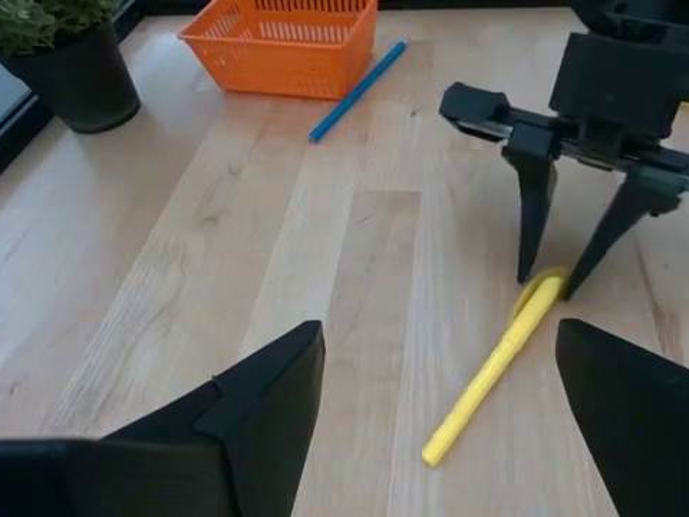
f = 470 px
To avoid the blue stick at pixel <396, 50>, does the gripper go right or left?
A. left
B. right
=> B
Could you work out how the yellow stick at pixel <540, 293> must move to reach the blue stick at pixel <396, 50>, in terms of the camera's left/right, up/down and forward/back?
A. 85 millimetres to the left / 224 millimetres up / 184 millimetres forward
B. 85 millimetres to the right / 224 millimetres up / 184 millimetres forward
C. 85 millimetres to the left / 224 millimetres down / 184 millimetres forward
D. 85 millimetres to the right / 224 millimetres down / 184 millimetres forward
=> A
